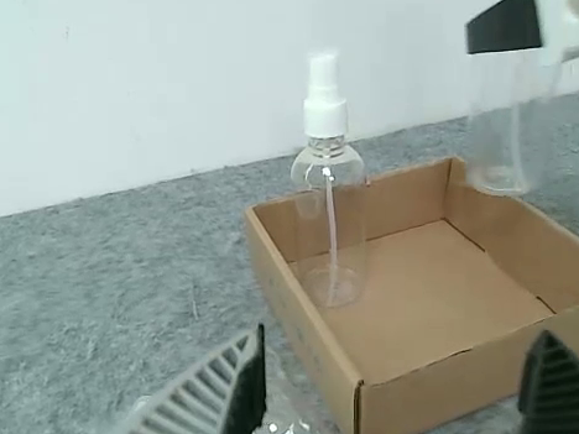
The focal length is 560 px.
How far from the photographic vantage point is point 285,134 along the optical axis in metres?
0.52

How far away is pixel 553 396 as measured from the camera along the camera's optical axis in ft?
0.31

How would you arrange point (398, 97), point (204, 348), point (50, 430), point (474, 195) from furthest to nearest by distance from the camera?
point (398, 97), point (474, 195), point (204, 348), point (50, 430)

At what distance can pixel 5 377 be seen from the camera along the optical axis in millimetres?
313

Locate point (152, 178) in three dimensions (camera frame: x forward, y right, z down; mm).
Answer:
(496, -118, -33)

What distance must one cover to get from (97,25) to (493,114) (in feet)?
0.96

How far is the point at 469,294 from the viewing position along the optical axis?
0.34 m

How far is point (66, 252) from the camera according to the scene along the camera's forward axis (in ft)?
1.35

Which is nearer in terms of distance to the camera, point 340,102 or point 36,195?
point 340,102

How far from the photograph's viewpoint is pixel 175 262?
39.3 cm

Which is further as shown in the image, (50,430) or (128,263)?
(128,263)

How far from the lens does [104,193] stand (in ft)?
1.59

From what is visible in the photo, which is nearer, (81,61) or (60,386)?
(60,386)

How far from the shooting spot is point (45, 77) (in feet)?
1.40

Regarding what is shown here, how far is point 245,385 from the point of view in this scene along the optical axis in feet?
0.34

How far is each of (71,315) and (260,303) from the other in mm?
116

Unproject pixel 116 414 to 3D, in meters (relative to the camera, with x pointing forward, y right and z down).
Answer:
(0.284, -0.087, 0.100)

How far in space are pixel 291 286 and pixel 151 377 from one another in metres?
0.09

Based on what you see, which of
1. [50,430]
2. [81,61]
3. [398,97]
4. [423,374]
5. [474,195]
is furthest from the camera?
[398,97]

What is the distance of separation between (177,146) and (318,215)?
210mm

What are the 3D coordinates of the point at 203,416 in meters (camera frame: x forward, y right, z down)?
(0.093, -0.014, 0.033)

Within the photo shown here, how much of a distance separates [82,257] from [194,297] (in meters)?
0.10

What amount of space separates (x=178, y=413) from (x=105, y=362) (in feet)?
0.80
